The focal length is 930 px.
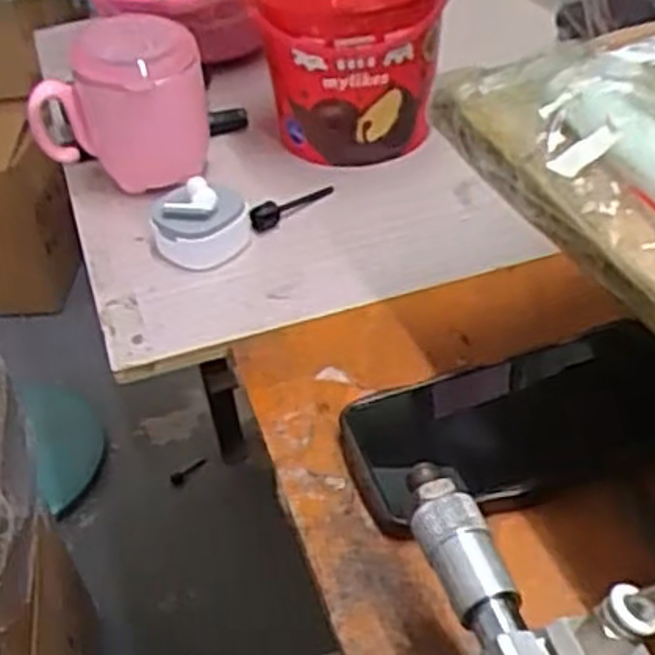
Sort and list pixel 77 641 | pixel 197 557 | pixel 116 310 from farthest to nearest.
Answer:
pixel 197 557 > pixel 77 641 > pixel 116 310

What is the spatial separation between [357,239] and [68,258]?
122.9cm

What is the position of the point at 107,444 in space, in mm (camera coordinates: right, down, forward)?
(-343, 182, 1430)

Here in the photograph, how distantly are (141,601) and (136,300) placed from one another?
810mm

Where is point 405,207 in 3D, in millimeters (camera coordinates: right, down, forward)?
(49, -75, 586)

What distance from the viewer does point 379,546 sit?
393 mm

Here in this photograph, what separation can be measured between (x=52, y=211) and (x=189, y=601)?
2.656ft

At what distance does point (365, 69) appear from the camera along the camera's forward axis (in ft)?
1.89

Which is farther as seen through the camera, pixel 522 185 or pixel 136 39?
pixel 136 39

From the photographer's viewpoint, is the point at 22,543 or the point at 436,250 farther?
the point at 22,543

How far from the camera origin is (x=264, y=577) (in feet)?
3.99

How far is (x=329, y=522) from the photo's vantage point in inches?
15.96

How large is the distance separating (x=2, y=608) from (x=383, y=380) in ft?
1.38

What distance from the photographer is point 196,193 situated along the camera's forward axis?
0.54 metres

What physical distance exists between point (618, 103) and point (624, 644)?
0.20m

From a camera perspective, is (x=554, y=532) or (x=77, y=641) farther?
(x=77, y=641)

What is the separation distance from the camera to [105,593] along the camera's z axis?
1.25 meters

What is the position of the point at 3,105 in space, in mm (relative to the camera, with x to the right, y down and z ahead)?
(-523, -359, 1503)

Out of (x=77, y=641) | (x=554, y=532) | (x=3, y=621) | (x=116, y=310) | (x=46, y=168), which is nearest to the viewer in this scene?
(x=554, y=532)

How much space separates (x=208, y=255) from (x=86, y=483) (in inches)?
37.00

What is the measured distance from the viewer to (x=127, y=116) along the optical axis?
0.58 m

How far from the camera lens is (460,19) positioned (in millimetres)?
817

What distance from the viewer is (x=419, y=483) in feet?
1.07
